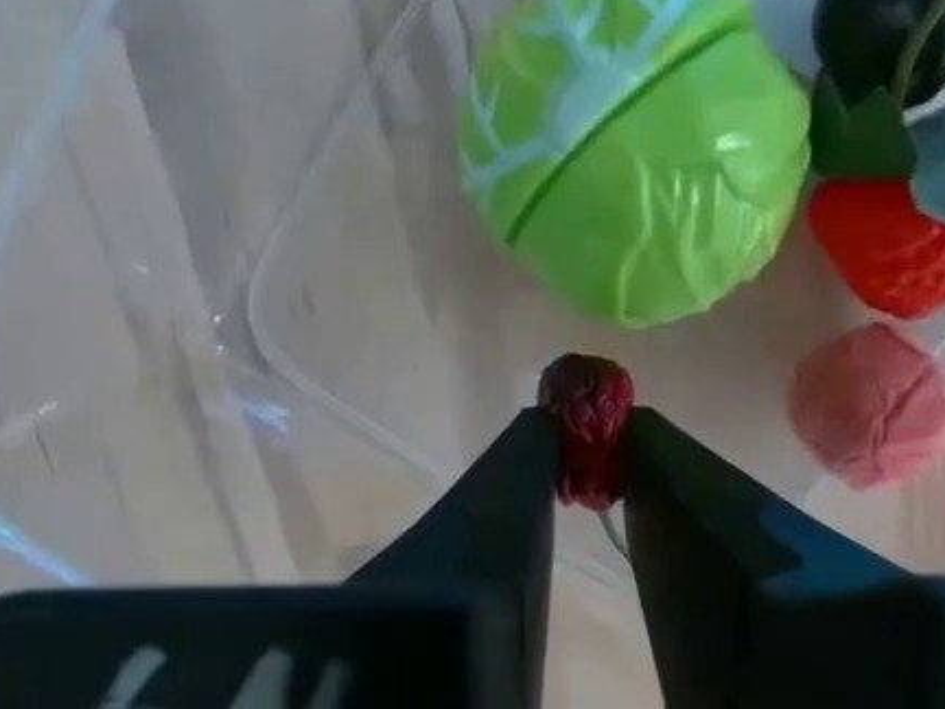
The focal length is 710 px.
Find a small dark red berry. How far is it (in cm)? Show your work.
Location: (585, 397)
Opposite edges: (570, 502), (592, 357)
Size in the image = sqrt((592 - 570)^2 + (502 - 357)^2) = 147 px
True size ≈ 2.1 cm
Distance = focal length * true size / size in the image = 710 * 2.1 / 147 = 10.1 cm
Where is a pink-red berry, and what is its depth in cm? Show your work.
Location: (876, 403)
Opposite edges: (829, 342), (920, 470)
Size in the image = sqrt((920 - 829)^2 + (470 - 342)^2) = 157 px
True size ≈ 2.8 cm
Distance = focal length * true size / size in the image = 710 * 2.8 / 157 = 12.7 cm
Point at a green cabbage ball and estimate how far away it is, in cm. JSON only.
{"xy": [635, 130], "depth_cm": 9.1}
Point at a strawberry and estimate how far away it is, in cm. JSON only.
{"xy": [908, 217], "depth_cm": 10.5}
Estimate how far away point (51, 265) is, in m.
0.148
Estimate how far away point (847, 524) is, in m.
0.153
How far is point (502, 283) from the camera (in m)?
0.145
